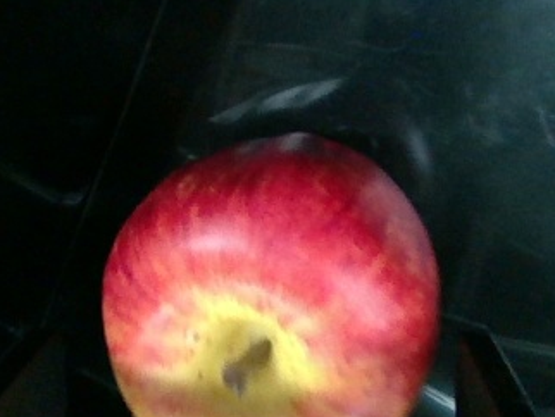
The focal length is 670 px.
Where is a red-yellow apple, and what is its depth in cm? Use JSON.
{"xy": [271, 316], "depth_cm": 12.1}
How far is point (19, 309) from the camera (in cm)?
19.0
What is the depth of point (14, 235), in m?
0.164
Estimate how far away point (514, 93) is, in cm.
17.0
